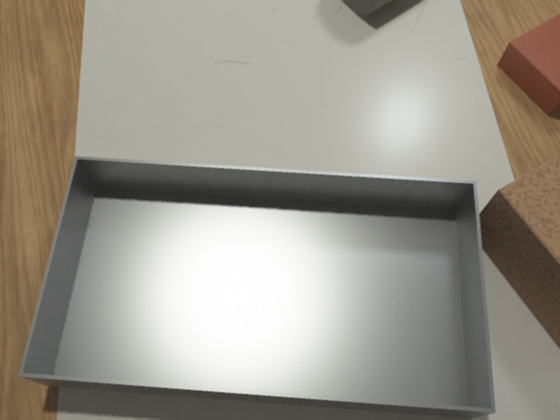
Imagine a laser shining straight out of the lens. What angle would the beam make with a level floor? about 66°
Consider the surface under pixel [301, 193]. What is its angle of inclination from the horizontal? about 90°
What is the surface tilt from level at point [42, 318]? about 90°
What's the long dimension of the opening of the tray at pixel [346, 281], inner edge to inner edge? about 22 cm
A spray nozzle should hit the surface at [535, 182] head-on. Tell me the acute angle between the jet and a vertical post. about 0°
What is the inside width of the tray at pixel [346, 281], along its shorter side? about 11 cm
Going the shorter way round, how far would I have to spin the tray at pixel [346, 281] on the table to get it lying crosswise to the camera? about 4°
